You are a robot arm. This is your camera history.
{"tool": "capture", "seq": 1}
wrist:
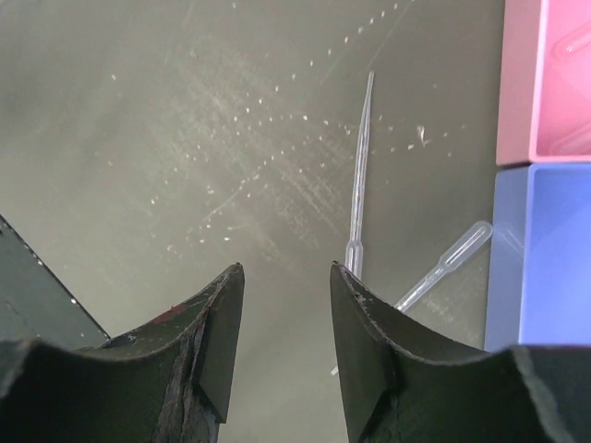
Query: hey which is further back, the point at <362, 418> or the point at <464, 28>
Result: the point at <464, 28>
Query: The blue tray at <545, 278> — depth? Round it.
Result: approx. 9 inches
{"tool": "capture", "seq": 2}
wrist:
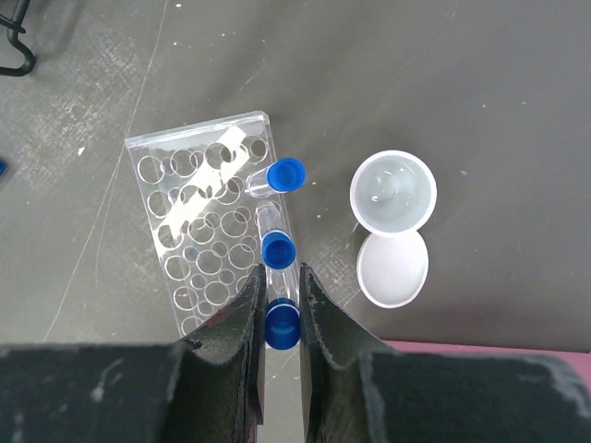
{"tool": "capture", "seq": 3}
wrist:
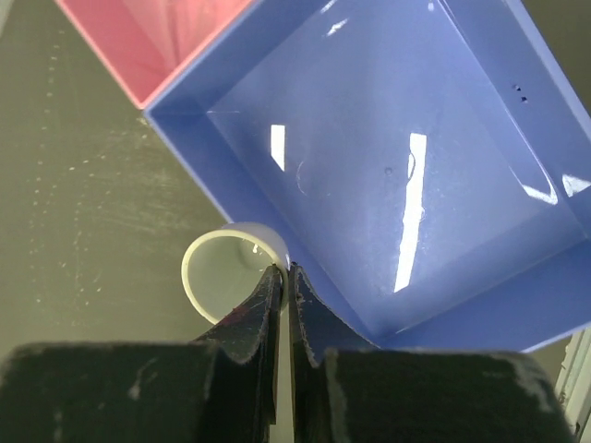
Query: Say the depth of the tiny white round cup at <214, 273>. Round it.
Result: approx. 6 inches
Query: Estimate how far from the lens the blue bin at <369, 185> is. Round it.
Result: approx. 10 inches
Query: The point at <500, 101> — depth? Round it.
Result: approx. 9 inches
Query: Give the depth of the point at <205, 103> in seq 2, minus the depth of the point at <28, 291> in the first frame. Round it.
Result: -6 inches
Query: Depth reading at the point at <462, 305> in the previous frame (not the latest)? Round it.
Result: approx. 9 inches
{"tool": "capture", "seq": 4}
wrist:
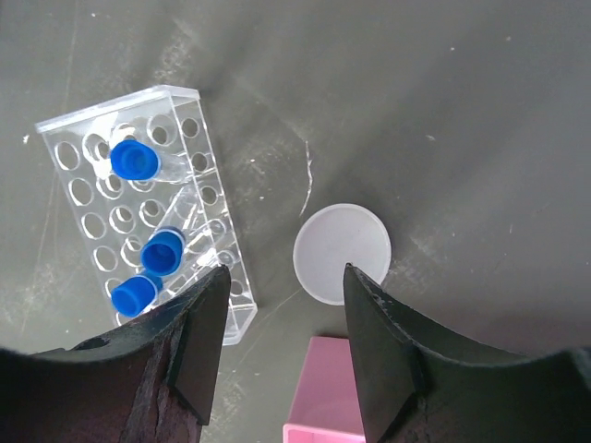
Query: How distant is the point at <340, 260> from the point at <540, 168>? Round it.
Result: approx. 4 inches
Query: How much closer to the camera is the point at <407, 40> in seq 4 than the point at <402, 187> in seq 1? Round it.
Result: 3 inches
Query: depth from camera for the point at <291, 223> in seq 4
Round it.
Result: approx. 8 inches
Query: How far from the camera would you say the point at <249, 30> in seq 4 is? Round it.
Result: approx. 7 inches
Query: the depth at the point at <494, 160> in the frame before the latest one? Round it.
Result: approx. 9 inches
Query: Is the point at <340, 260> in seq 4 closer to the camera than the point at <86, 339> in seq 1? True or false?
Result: true
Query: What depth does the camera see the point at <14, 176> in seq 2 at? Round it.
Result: approx. 9 inches
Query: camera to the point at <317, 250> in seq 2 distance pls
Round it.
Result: approx. 9 inches
